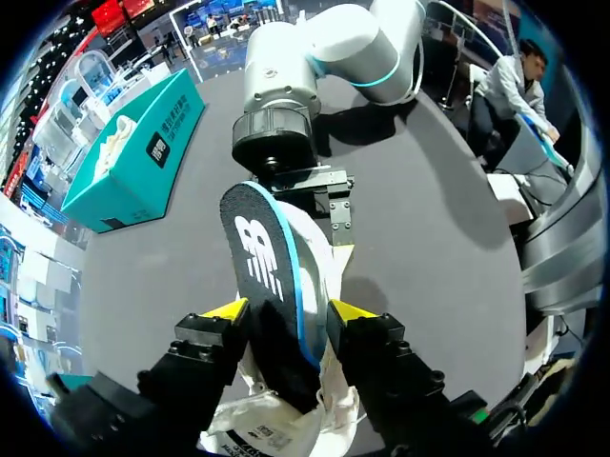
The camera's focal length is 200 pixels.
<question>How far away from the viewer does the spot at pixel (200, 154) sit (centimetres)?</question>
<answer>I'd estimate 36.0 cm.</answer>
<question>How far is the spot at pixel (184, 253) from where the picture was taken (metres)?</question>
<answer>It's roughly 0.272 m from the lens.</answer>
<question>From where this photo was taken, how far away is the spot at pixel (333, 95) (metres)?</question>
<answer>0.387 m.</answer>
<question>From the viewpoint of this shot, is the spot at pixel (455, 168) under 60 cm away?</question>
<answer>yes</answer>
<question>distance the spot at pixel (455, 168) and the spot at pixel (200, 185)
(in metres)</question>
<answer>About 0.456 m apart.</answer>
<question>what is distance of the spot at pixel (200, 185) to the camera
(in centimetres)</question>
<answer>32.3 cm.</answer>
